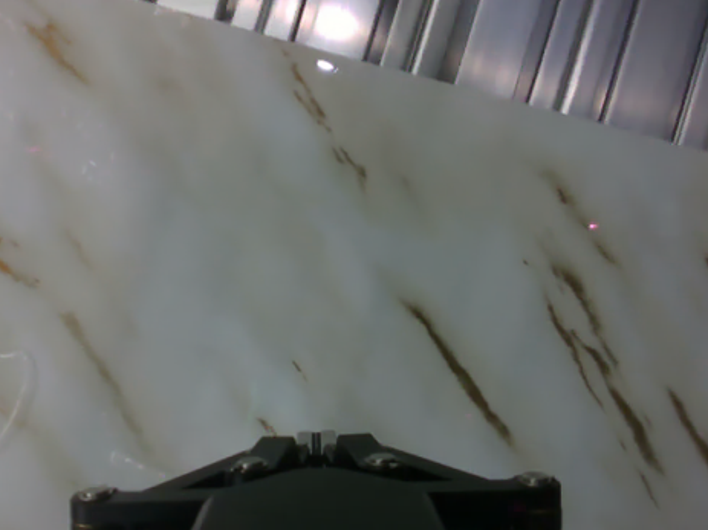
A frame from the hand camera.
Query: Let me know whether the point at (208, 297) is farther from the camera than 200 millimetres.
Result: yes
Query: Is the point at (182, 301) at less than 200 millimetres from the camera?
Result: no
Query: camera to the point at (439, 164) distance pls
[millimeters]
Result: 358 millimetres
